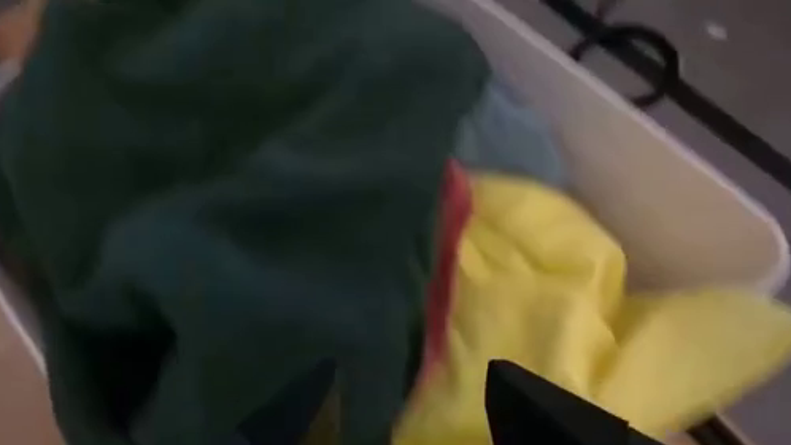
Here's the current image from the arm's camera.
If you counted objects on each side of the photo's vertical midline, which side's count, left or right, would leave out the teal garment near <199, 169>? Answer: Right
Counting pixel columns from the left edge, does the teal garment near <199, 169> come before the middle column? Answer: Yes
